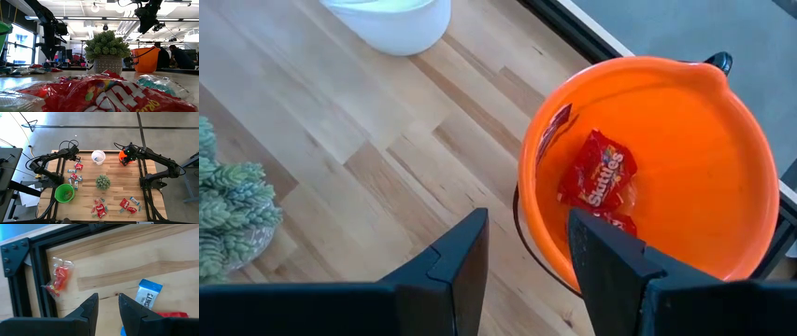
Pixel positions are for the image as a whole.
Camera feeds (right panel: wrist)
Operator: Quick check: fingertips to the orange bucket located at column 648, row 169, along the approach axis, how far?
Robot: 18.6 centimeters.
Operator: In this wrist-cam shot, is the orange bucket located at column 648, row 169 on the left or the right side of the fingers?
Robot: Right.
